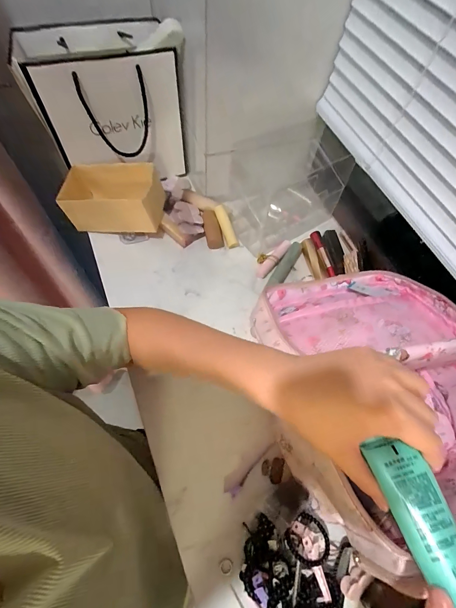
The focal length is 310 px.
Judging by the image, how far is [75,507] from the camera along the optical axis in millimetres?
223

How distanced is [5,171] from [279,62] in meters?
0.429

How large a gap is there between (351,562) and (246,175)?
0.551 metres

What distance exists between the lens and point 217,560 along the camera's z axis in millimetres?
301

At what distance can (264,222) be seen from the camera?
0.544m

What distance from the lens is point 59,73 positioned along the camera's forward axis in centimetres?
42.5

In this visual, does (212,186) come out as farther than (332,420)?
Yes

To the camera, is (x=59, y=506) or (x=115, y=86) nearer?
(x=59, y=506)

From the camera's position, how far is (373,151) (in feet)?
1.356

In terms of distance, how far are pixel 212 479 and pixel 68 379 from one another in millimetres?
194

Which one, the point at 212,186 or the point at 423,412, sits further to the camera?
the point at 212,186

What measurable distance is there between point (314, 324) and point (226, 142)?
390 millimetres

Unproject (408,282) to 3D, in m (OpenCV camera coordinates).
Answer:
(0.250, -0.028, 0.413)

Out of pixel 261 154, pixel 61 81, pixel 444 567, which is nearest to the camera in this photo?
pixel 444 567

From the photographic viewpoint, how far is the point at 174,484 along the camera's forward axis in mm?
343

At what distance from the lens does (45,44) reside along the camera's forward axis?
1.537ft

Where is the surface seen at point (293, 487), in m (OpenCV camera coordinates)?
(0.075, 0.209, 0.328)

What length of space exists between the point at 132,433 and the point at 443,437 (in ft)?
1.356

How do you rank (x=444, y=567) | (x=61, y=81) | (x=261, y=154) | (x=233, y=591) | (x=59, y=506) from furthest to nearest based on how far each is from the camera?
(x=261, y=154) → (x=61, y=81) → (x=233, y=591) → (x=59, y=506) → (x=444, y=567)

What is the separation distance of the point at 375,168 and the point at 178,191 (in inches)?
13.28

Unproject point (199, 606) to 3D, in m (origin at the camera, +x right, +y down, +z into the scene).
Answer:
(-0.028, 0.302, 0.283)

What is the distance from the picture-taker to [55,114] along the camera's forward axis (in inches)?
18.93

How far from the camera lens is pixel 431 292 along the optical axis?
38.5 cm
